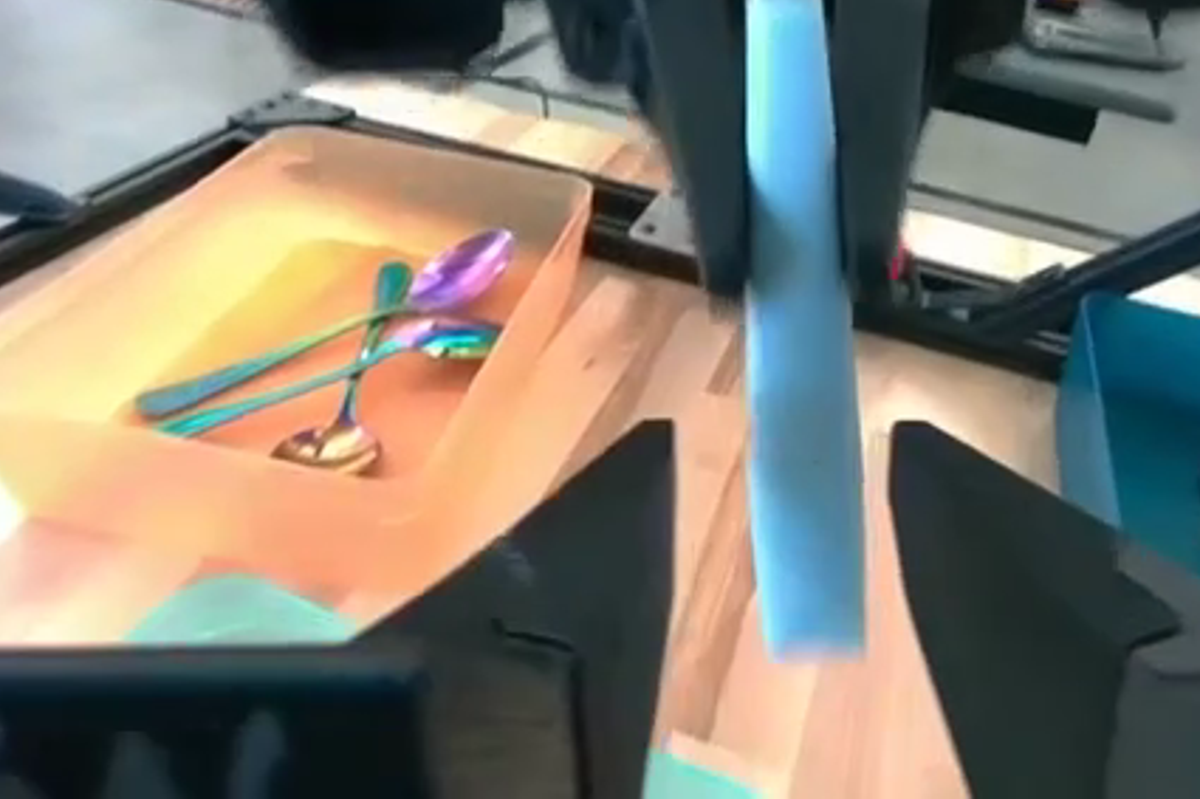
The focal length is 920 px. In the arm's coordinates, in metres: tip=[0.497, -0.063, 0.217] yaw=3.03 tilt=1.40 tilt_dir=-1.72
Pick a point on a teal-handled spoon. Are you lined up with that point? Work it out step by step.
Teal-handled spoon: pixel (794, 351)
Going straight down, the gripper lands at: (787, 459)
Offset right in the image ≈ -0.003 m
Offset up in the image ≈ 0.001 m
Image right, in the arm's axes = (cos(yaw), sin(yaw)) = (cos(3.03), sin(3.03)) = (-0.994, 0.111)
Image up, in the arm's axes = (-sin(yaw), cos(yaw)) = (-0.111, -0.994)
Move = offset right × image right + offset up × image up = -0.003 × (-0.994, 0.111) + 0.001 × (-0.111, -0.994) = (0.003, -0.001) m
New position = tip + move = (0.497, -0.063) + (0.003, -0.001) = (0.500, -0.064) m
Distance to move = √(0.003² + (-0.001)²) = 0.003 m
Lined up (within 0.02 m)? 0.003 < 0.02, so yes
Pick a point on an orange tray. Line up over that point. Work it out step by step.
Orange tray: pixel (105, 359)
Going straight down, the gripper lands at: (787, 459)
Offset right in the image ≈ -0.247 m
Offset up in the image ≈ 0.249 m
Image right, in the arm's axes = (cos(yaw), sin(yaw)) = (cos(3.03), sin(3.03)) = (-0.994, 0.111)
Image up, in the arm's axes = (-sin(yaw), cos(yaw)) = (-0.111, -0.994)
Move = offset right × image right + offset up × image up = -0.247 × (-0.994, 0.111) + 0.249 × (-0.111, -0.994) = (0.218, -0.275) m
New position = tip + move = (0.497, -0.063) + (0.218, -0.275) = (0.715, -0.338) m
Distance to move = √(0.218² + (-0.275)²) = 0.351 m
Lined up before moving (within 0.02 m)? 0.351 ≥ 0.02, so no
